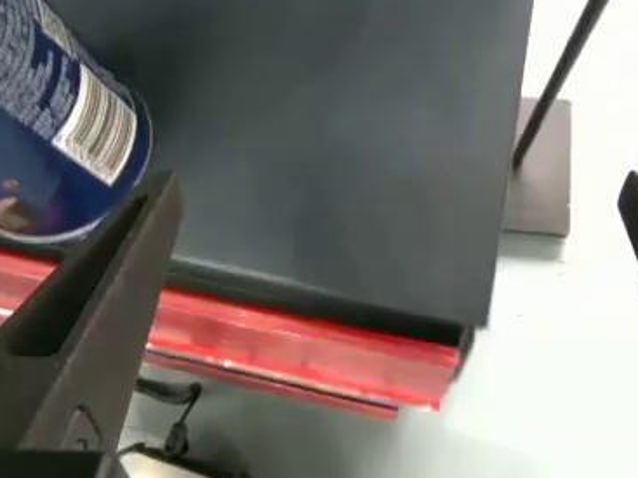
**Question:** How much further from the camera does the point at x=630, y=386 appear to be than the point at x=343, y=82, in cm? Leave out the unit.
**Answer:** 86.5

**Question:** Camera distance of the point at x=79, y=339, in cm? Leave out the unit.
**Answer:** 8.0

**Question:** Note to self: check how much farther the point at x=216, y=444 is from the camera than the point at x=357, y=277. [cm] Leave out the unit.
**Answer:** 94.8

